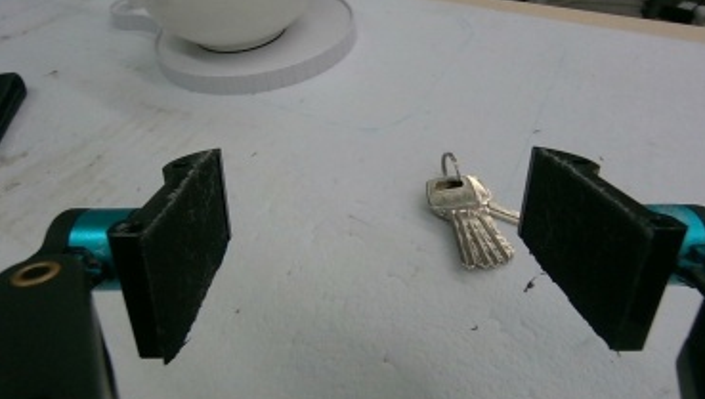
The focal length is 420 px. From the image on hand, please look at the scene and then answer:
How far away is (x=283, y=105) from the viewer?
11.19 inches

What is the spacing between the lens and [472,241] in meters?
0.193

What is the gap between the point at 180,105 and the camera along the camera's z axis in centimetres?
29.1

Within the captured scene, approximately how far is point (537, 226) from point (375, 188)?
0.121m

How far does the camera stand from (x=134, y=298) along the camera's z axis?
0.239ft

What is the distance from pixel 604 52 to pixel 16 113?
43.8 centimetres

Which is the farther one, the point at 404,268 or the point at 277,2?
the point at 277,2

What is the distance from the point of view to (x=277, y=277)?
0.189m

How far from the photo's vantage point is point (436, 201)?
205 mm

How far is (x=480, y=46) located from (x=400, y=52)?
0.063 m

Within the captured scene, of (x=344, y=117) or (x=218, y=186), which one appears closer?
(x=218, y=186)

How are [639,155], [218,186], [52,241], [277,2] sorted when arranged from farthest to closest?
[277,2]
[639,155]
[218,186]
[52,241]

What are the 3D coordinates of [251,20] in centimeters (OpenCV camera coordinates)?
(-6.9, -12.3, 28.0)

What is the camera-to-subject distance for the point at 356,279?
7.35 inches

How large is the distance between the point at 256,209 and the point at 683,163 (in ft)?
0.758

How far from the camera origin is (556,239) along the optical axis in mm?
101

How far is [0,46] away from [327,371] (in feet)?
1.470

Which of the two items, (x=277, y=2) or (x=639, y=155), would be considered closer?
(x=639, y=155)

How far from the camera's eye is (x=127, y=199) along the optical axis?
0.742 feet

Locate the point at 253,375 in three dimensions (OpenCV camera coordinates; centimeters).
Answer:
(-3.8, 6.7, 15.7)

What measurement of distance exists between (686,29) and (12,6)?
0.664 meters

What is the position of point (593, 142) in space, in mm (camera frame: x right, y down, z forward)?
(140, -33, 244)

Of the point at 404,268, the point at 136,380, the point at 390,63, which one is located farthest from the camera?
the point at 390,63
